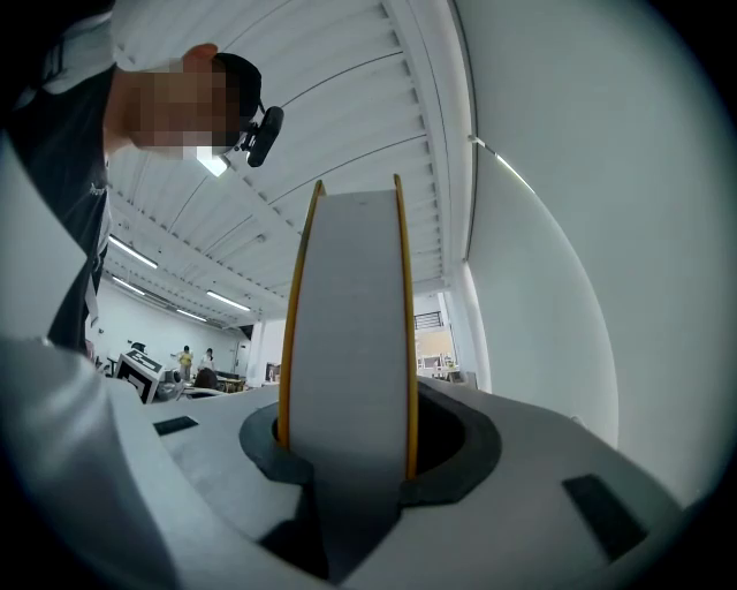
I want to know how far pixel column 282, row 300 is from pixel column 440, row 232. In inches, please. approx. 147.0 inches
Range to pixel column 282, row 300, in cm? approx. 404.1 centimeters
